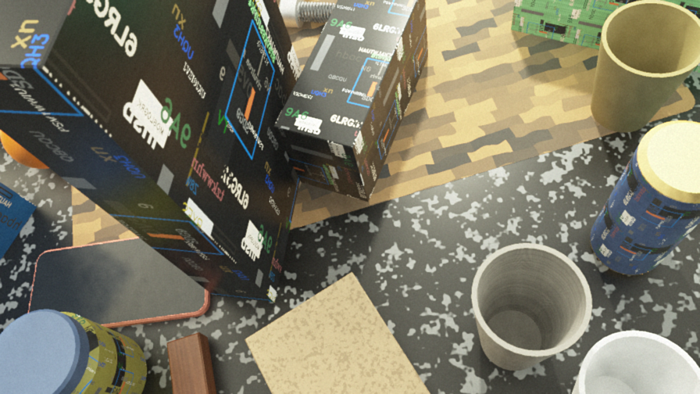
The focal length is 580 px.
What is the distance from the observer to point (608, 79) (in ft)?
1.42

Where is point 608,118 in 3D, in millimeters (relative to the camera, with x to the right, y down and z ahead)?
(211, -64, 471)

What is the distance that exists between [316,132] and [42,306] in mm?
280

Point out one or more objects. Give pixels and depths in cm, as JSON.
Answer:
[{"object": "phone", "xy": [116, 284], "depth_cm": 48.4}, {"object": "cup", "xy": [645, 49], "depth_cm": 46.1}, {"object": "box", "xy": [354, 94], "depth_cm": 42.9}, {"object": "can", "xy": [651, 201], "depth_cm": 33.3}]

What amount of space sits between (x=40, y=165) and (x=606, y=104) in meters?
0.49

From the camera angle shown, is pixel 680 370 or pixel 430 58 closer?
pixel 680 370

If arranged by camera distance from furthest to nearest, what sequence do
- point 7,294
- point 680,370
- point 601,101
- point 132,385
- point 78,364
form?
point 7,294
point 601,101
point 132,385
point 78,364
point 680,370

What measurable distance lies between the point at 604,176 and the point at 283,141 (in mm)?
259

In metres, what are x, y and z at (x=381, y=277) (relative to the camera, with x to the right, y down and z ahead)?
(0.025, 0.064, 0.460)

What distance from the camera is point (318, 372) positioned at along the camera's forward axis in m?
0.40

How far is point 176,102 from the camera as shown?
29.0 cm

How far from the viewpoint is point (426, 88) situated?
1.744 feet

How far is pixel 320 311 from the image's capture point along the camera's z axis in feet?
1.38

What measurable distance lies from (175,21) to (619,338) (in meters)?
0.30

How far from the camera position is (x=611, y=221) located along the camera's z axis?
389 mm

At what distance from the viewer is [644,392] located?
381mm

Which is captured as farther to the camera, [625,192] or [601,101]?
[601,101]

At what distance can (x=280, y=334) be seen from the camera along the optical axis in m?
0.42
